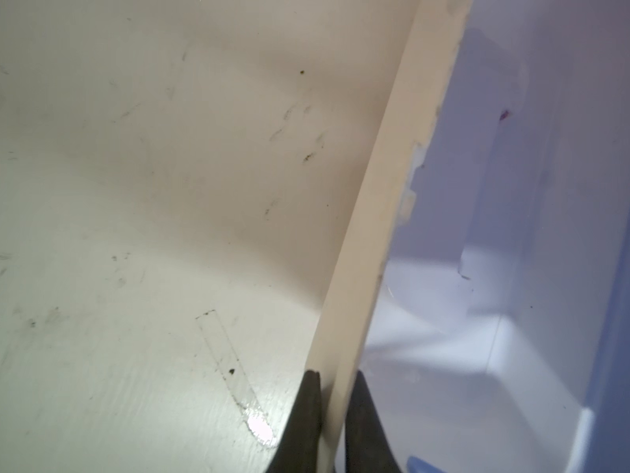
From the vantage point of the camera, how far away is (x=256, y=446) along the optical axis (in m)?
0.167

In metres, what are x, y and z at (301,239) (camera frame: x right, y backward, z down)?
(-0.008, -0.173, 0.002)

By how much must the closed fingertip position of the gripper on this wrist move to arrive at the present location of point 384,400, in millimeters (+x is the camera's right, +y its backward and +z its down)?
(40, -75, 49)

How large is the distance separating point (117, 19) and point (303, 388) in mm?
223

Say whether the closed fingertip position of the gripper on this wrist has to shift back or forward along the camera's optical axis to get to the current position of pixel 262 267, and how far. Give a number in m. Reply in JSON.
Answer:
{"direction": "forward", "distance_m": 0.077}

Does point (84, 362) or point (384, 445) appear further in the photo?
point (84, 362)

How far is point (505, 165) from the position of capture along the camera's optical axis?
0.587 ft

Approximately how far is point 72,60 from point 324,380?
0.722 feet

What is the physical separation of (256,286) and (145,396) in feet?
0.285

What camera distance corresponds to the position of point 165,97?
0.170 metres

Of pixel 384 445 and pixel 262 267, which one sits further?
pixel 262 267

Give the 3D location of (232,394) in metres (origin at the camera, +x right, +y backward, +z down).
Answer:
(-0.051, -0.167, 0.091)

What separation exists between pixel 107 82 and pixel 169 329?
0.144m

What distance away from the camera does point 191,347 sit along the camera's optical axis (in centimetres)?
16.7

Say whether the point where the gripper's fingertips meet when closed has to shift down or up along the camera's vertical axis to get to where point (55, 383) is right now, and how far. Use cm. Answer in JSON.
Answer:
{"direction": "down", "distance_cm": 2.7}

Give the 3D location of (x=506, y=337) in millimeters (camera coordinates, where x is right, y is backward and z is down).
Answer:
(134, -175, 66)

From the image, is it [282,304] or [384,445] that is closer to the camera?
[384,445]

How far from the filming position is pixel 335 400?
7.5 cm

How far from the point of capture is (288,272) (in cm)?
17.2

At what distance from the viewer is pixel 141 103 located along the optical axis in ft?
0.555

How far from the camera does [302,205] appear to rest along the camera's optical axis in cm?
17.4

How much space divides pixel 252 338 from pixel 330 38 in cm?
19.3

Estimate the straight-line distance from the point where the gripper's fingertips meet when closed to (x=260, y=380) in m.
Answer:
0.091

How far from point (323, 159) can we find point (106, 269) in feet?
0.475

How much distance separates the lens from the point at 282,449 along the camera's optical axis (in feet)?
0.202
